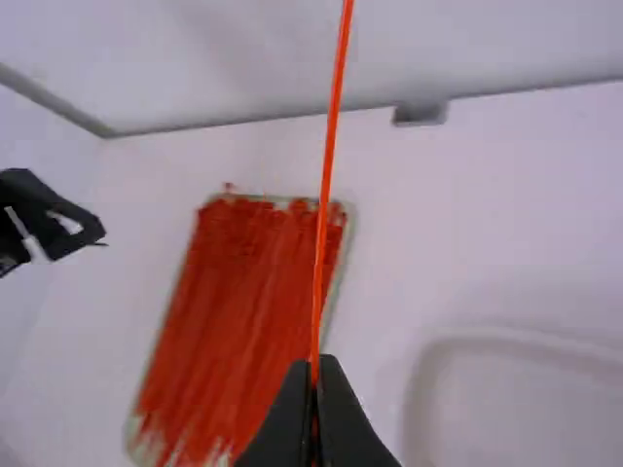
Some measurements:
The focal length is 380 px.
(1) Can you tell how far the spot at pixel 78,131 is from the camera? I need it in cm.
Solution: Maybe 83 cm.
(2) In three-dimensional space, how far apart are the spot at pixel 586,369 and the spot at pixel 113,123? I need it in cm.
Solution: ~91 cm
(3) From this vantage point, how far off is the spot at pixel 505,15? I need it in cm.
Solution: The camera is 34 cm from the spot at pixel 505,15.
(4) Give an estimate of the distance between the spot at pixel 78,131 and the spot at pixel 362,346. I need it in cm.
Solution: It's about 79 cm.
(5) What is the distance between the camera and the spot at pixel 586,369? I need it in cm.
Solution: That's 28 cm.
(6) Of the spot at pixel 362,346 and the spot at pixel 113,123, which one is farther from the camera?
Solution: I'd go with the spot at pixel 113,123.
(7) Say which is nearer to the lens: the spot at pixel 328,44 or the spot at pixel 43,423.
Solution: Closer: the spot at pixel 328,44
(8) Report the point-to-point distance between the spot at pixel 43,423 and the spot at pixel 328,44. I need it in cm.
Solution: Around 74 cm.
